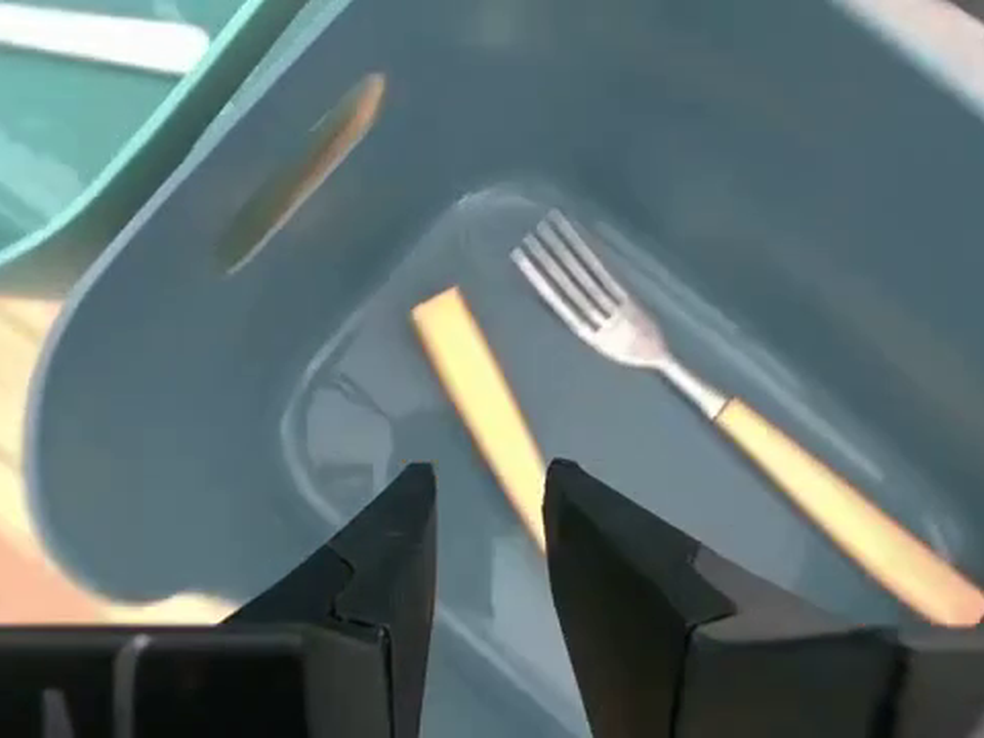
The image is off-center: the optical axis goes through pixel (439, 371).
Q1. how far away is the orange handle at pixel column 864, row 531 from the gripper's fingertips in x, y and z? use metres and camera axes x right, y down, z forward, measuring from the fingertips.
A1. (0.140, 0.037, 0.120)

